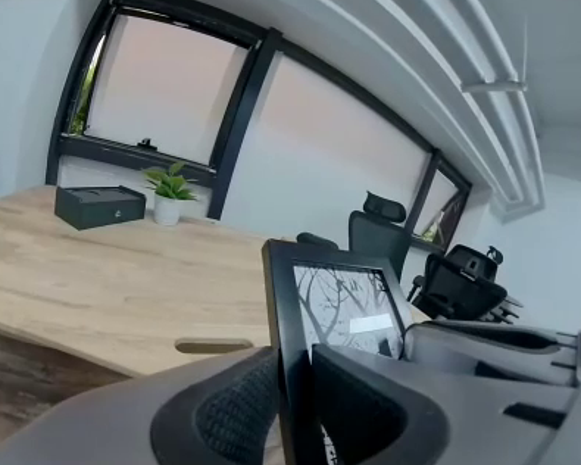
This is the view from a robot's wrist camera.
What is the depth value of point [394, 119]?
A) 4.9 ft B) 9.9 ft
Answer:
A) 4.9 ft
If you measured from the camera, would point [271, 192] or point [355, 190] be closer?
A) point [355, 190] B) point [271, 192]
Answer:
B) point [271, 192]
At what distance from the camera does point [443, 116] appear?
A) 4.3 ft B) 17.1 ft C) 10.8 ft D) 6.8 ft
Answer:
A) 4.3 ft
